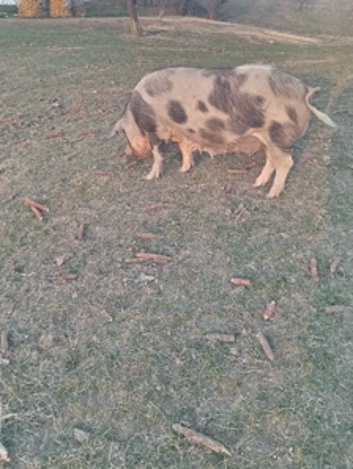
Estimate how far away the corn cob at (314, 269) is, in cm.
217.2
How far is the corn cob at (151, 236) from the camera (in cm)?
251.2
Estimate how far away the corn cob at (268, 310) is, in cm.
220.5
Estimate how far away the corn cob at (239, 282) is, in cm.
243.4
